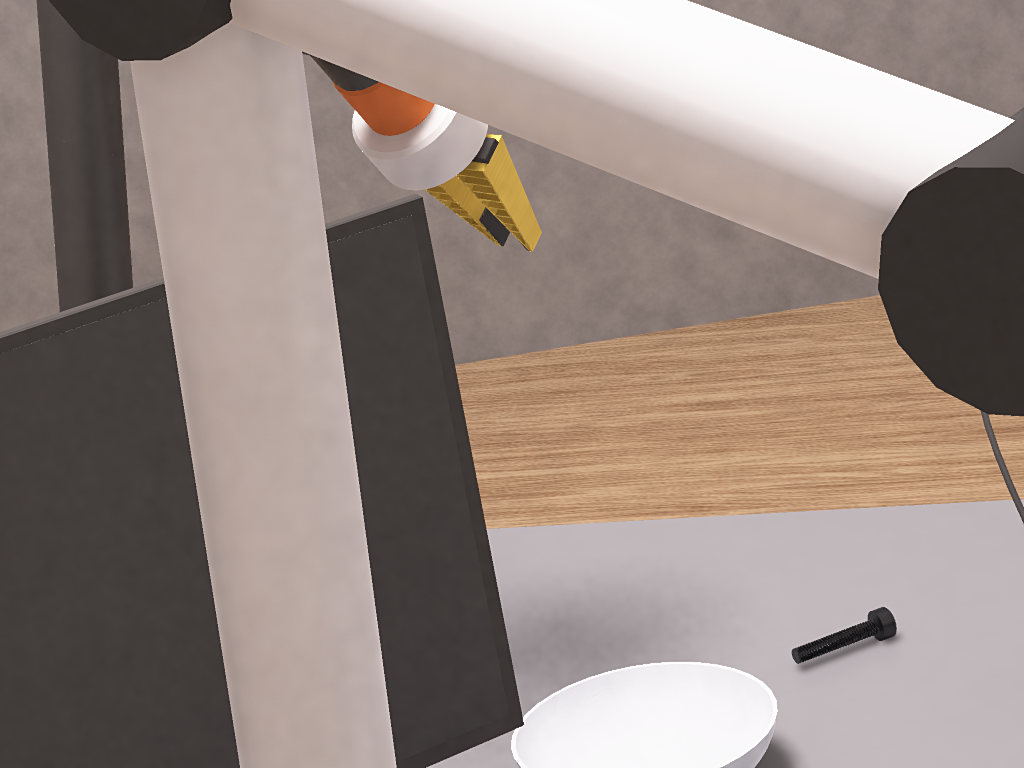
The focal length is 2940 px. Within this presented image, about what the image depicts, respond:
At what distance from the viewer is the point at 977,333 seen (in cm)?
114.2

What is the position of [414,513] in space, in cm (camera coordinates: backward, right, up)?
(-170.6, -5.7, -7.5)

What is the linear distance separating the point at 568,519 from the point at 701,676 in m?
2.600

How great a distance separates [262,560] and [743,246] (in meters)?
3.944

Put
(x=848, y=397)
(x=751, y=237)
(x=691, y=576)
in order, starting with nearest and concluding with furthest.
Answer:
(x=691, y=576)
(x=848, y=397)
(x=751, y=237)

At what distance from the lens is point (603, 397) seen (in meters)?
5.099

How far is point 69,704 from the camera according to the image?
1621 mm

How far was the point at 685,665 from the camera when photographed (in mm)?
2026

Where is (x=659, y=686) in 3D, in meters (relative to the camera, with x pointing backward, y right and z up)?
(-2.033, 0.102, -0.209)

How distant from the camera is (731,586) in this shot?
2.248 meters

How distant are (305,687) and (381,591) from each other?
0.267 m

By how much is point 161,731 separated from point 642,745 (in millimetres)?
465

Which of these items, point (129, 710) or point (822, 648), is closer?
point (129, 710)

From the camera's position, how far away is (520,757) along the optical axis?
6.408 ft

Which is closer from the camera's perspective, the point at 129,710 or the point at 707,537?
the point at 129,710

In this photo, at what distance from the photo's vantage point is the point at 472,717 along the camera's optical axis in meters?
1.758

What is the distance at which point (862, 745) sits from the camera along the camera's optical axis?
1.976 meters
